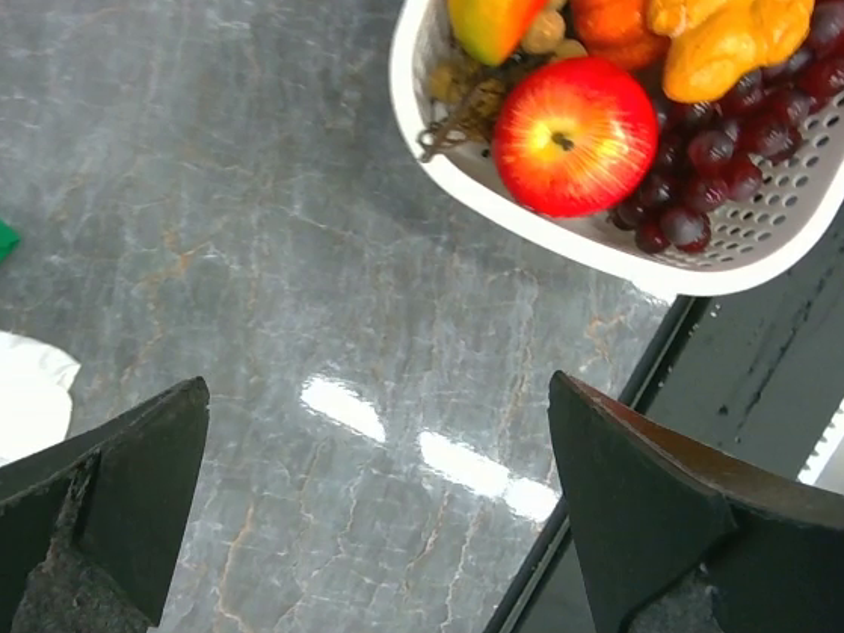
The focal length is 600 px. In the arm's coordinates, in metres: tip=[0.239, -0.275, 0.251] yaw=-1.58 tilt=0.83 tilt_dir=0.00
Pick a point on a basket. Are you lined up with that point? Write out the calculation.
Basket: pixel (761, 234)
Where the gripper would land if lowered straight down: (387, 327)
Offset right in the picture ≈ 0.206 m
Offset up in the picture ≈ 0.053 m
Picture right, in the arm's axes = (cos(yaw), sin(yaw)) = (cos(-1.58), sin(-1.58)) = (-0.009, -1.000)
Picture up, in the arm's axes = (-sin(yaw), cos(yaw)) = (1.000, -0.009)
Move = offset right × picture right + offset up × picture up = 0.206 × (-0.009, -1.000) + 0.053 × (1.000, -0.009) = (0.051, -0.206) m
Goal = tip + move = (0.239, -0.275) + (0.051, -0.206) = (0.290, -0.481) m
Length of the move = √(0.051² + (-0.206)²) = 0.212 m
Lined up (within 0.02 m)? 0.212 ≥ 0.02, so no
